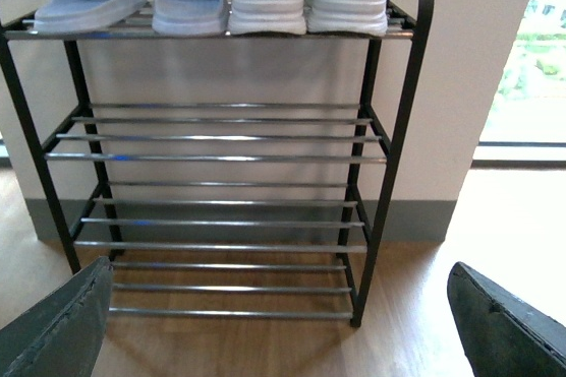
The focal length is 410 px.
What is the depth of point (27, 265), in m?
0.835
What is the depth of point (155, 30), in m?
0.451
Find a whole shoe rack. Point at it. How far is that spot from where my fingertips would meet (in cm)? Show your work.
Where the fingertips would meet: pixel (279, 272), depth ≈ 10.0 cm
Whole shoe rack: pixel (332, 260), depth ≈ 82.5 cm
Ahead = object depth − fingertip depth = 82.5 − 10.0 = 72.5 cm
Right of the fingertips ≈ 16.4 cm
Down from the fingertips ≈ 13.9 cm
Distance = √(ahead² + right² + down²) = √(72.5² + 16.4² + 13.9²) = 75.6 cm
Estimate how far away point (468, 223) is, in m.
0.945
